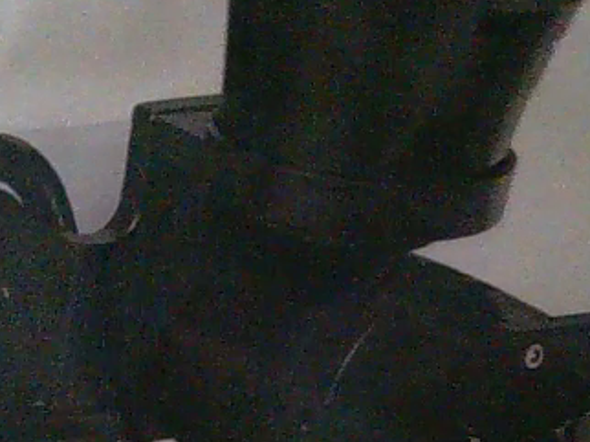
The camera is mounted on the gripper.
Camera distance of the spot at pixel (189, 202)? 87 mm
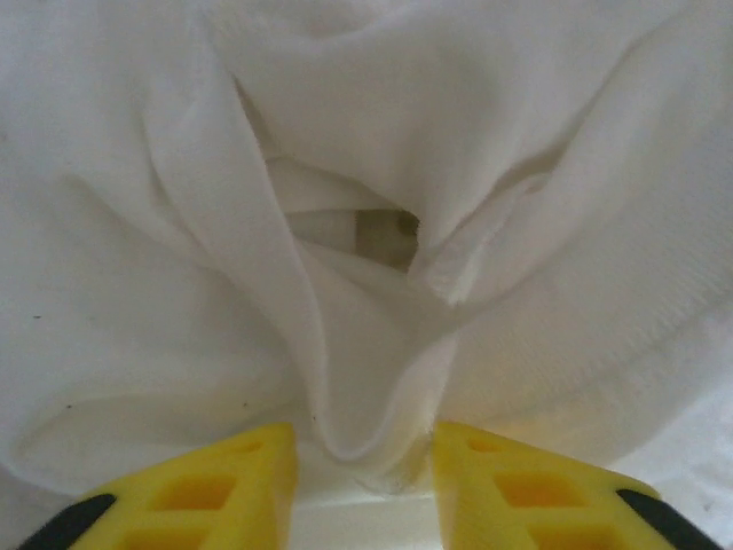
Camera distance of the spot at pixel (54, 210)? 97 mm
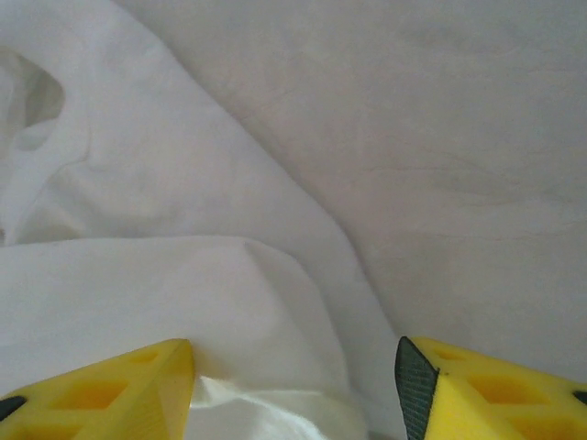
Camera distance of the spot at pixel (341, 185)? 167 mm
